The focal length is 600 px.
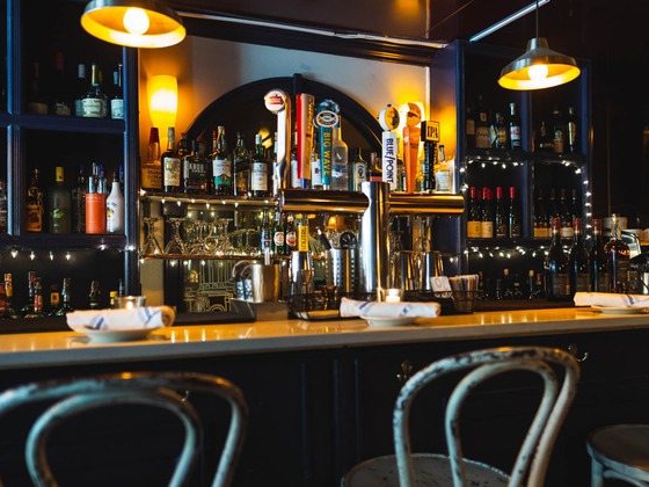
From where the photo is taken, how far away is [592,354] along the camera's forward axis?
1704 mm

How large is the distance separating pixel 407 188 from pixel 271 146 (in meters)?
1.62

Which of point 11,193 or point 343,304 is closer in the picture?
point 343,304

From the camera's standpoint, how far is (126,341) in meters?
1.33

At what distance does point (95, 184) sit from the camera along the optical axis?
2957mm

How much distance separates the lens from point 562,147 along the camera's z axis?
3798 millimetres

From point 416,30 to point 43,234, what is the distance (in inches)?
93.8

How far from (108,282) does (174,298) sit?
0.35 meters

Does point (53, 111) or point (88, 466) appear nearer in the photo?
point (88, 466)

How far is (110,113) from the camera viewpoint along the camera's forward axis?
3.01 metres

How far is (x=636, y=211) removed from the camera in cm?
430

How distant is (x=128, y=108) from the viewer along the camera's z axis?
9.44ft

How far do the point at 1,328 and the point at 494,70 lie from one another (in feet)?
11.0

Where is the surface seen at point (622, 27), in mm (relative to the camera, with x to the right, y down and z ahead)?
(1778, -1287, 3512)

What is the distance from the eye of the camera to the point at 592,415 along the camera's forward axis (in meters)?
1.73

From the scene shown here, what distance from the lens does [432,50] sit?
3.90m

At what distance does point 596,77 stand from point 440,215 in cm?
290

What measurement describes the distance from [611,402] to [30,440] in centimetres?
159

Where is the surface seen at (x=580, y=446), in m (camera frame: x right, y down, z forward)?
(0.75, 0.60, 1.73)

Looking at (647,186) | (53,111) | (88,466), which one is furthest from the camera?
(647,186)

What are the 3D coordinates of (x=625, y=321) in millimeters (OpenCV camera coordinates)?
(853, 222, 1672)

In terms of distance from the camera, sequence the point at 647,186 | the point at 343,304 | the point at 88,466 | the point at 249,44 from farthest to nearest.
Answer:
1. the point at 647,186
2. the point at 249,44
3. the point at 343,304
4. the point at 88,466
